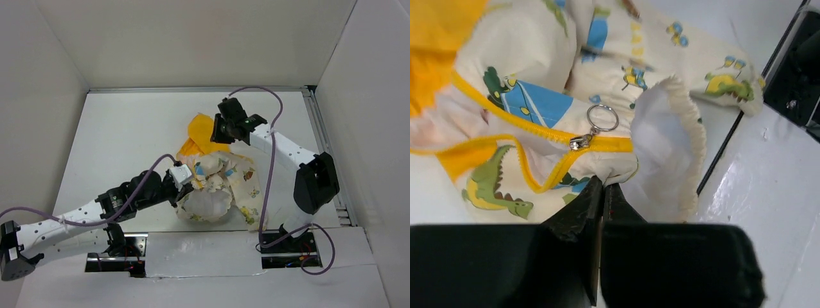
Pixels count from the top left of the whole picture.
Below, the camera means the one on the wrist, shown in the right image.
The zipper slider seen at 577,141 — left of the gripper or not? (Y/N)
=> Y.
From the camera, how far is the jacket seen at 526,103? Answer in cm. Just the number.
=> 15.3
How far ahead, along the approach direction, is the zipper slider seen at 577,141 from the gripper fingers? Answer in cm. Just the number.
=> 1.2
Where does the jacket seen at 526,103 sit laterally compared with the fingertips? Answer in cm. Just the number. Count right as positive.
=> -4.8
